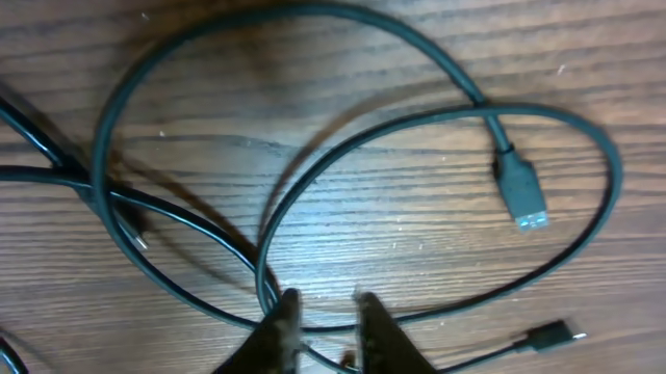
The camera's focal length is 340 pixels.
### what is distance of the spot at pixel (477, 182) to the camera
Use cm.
13.8 cm

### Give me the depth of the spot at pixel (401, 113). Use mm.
117 mm

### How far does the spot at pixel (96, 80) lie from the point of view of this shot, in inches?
3.9 in

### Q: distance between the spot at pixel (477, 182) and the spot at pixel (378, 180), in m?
0.042 m

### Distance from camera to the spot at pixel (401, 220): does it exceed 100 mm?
Yes

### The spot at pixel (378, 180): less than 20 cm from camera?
Yes

